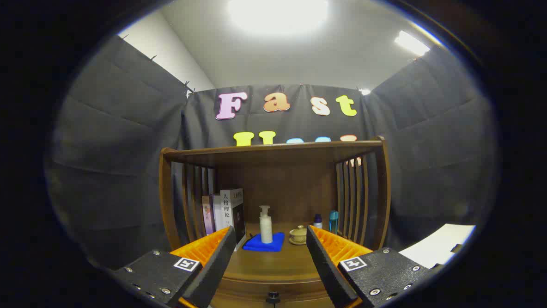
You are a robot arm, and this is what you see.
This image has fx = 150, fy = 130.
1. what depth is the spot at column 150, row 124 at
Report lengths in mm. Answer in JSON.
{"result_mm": 794}
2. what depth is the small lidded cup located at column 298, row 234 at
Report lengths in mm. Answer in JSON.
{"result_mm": 460}
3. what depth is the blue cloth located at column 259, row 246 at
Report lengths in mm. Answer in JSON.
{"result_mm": 437}
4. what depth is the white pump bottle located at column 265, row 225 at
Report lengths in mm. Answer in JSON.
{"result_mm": 485}
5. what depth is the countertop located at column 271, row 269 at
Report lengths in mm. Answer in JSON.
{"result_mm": 303}
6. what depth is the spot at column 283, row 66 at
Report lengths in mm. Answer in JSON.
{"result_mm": 2088}
